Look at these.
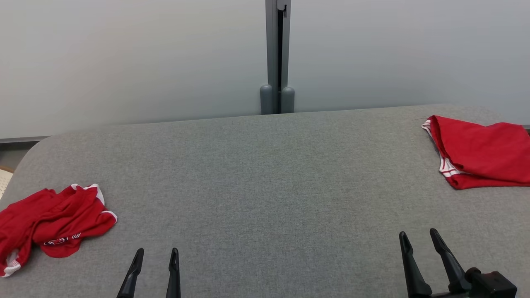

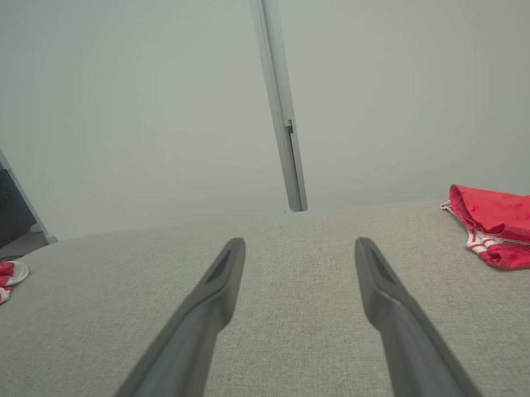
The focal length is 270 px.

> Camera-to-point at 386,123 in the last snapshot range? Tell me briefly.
Approximately 682mm.
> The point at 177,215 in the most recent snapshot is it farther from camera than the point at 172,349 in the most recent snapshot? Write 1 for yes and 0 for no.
1
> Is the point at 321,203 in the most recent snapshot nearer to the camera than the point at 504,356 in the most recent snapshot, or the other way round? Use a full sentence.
The point at 504,356 in the most recent snapshot is closer.
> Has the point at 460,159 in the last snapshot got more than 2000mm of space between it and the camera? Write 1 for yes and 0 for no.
0
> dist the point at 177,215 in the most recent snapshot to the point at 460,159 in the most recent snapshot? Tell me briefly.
I get 873mm.
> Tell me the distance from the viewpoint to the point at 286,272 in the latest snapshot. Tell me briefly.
Estimated at 314mm.
